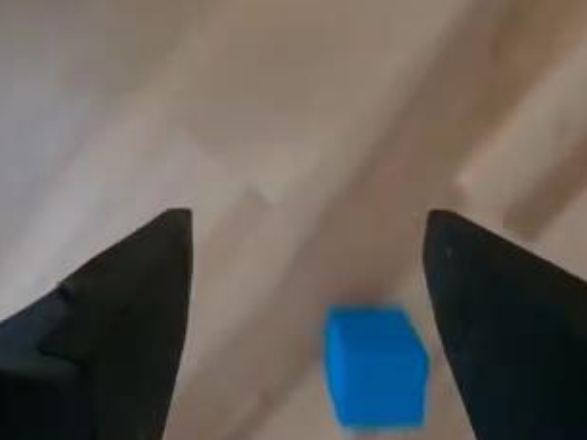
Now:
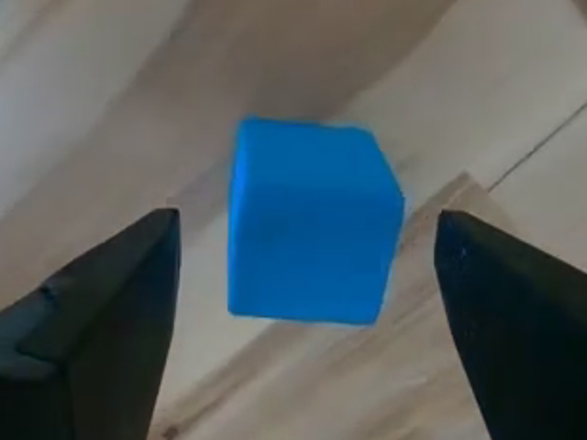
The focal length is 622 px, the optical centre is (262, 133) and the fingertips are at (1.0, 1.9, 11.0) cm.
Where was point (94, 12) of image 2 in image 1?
[244, 263]
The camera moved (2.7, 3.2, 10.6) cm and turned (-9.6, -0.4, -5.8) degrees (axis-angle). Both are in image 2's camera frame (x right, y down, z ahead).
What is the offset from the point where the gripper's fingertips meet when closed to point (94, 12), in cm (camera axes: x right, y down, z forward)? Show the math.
Same point in image 1: (244, 263)
Lens distortion: small
Corrected for the turn = (244, 263) rotated by (9.6, 0.4, 5.8) degrees = (241, 155)
Disparity in x = 241 - 94 = 147 px
Pixels from centre = 241 - 262 = -21 px
Depth = (focal length · move right - pixels from centre · move ahead) / disparity = (622 · 2.7 - (-21) · 10.6) / 147 = (1679.4 - (-222.6)) / 147 = 1902 / 147 = 12.9 cm
Right of the camera = (x - centre x) · depth / focal length = (94 - 262) · 12.9 / 622 = -3.5 cm
Down from the camera = (y - centre y) · depth / focal length = (12 - 133) · 12.9 / 622 = -2.5 cm
Offset = (right, down, depth) - fingertips = (-3.5, -2.5, 12.9) - (1.0, 1.9, 11.0) = (-4.5, -4.4, 1.9) cm
If I closed now, would that point be between the fingertips? no
